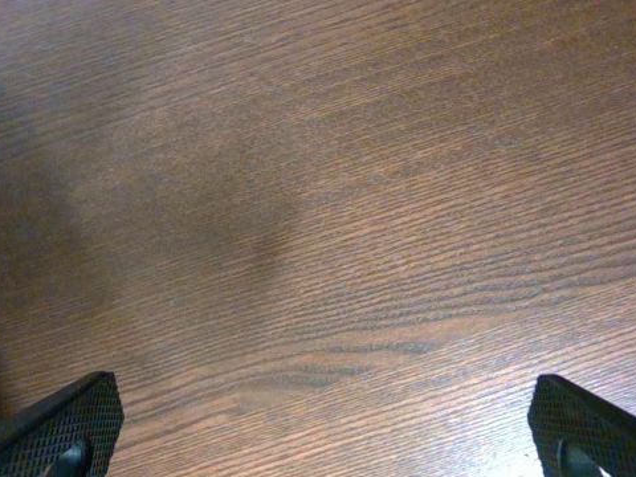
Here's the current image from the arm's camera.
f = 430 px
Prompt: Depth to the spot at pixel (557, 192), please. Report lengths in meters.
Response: The camera is 0.222 meters from the spot at pixel (557, 192).

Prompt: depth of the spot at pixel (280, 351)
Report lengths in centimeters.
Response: It's 21.3 centimeters away.

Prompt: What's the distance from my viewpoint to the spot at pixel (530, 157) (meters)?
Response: Approximately 0.226 meters.

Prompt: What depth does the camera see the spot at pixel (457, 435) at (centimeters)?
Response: About 20.1 centimeters from the camera.

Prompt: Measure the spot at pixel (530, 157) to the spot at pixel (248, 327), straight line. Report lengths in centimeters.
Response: Roughly 17.2 centimeters in a straight line.

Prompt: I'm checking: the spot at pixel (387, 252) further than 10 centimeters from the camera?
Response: Yes

